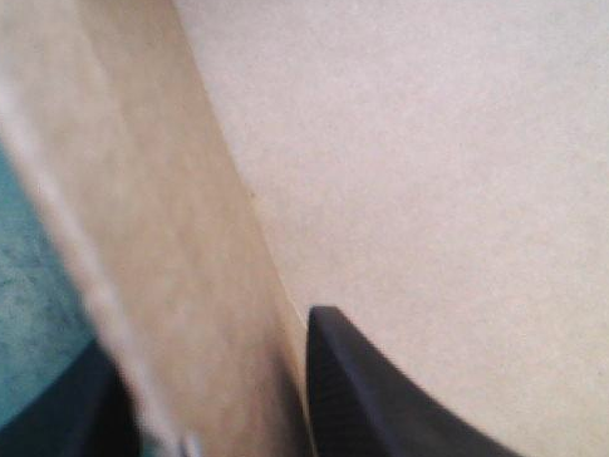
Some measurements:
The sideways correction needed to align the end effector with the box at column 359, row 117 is 3.5 centimeters to the right.
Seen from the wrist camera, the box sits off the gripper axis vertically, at 3.3 centimeters up.
